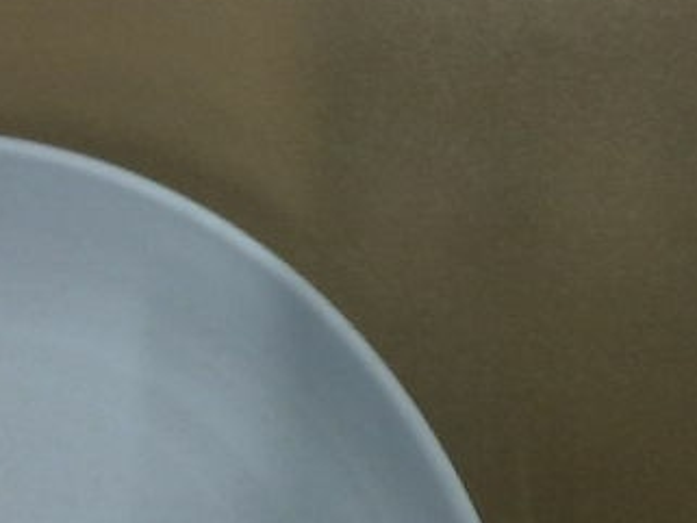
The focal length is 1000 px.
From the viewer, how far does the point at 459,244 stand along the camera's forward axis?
0.628 feet

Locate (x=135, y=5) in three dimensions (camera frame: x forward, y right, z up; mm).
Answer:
(210, -44, 53)

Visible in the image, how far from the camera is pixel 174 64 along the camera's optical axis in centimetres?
20.6

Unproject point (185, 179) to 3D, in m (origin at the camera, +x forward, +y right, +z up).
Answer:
(0.201, -0.032, 0.016)

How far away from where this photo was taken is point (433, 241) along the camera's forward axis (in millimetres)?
192

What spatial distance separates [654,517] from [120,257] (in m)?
0.10

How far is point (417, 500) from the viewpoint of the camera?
165 mm

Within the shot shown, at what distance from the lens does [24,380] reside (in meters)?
0.19

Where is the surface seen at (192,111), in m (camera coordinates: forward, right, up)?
(0.204, -0.031, 0.030)

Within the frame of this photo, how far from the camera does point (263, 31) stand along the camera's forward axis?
0.21m

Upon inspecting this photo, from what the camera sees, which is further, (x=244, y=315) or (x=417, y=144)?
(x=417, y=144)

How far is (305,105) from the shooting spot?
0.20 meters

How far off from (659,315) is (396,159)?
2.30 inches

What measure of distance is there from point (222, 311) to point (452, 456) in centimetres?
4.9

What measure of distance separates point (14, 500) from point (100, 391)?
1.01 inches

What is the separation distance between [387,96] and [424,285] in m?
0.04

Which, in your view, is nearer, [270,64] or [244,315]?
[244,315]

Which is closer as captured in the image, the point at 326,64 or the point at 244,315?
the point at 244,315

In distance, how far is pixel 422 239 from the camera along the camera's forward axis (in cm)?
19.2

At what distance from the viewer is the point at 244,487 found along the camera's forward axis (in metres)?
0.18
